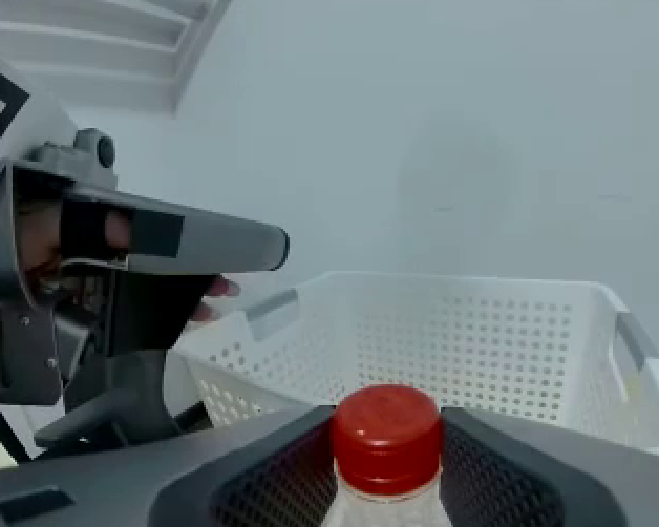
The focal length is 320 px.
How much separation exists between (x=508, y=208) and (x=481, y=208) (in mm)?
69

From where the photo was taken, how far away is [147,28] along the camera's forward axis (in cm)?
120.9

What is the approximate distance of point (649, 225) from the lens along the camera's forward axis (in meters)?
0.49

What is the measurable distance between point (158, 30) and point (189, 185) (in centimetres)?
76.4

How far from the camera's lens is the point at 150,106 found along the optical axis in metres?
1.35

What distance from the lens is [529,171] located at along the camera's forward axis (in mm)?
634

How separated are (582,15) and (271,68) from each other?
97.0 centimetres

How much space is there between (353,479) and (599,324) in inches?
11.63

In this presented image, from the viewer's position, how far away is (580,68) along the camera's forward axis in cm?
50.4

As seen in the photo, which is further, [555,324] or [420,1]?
[420,1]

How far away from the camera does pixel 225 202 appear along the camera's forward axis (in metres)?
1.31

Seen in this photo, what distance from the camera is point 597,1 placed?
430mm

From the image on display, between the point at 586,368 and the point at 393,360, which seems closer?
the point at 586,368

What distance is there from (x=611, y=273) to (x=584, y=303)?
0.49 m

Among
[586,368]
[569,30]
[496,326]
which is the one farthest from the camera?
[569,30]

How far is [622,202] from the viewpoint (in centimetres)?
52.0

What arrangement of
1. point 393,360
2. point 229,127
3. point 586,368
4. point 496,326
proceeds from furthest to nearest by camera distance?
point 229,127, point 393,360, point 496,326, point 586,368

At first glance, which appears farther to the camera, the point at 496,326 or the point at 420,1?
the point at 420,1

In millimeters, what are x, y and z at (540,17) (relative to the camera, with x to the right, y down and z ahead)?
(474, -587, 522)

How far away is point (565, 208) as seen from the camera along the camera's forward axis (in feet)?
1.98

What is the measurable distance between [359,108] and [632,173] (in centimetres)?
73.9

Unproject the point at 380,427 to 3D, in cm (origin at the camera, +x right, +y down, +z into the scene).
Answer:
(1.4, 5.1, 9.2)

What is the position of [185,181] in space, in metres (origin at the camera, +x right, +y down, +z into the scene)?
(-0.689, -0.377, 1.467)
